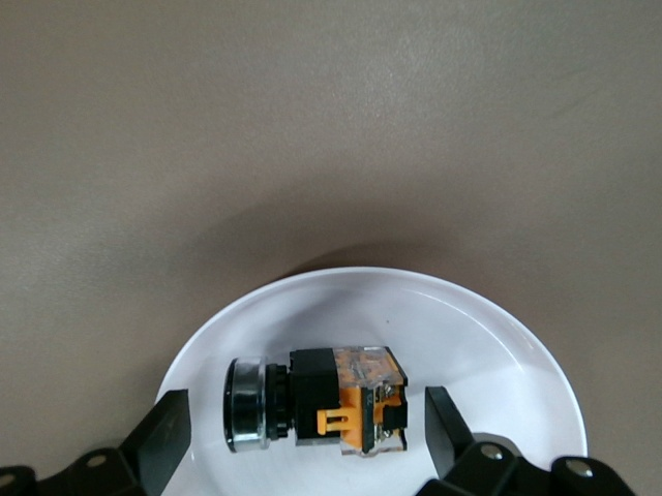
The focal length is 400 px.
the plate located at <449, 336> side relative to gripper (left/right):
right
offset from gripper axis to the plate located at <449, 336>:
62 mm to the right and 20 mm up
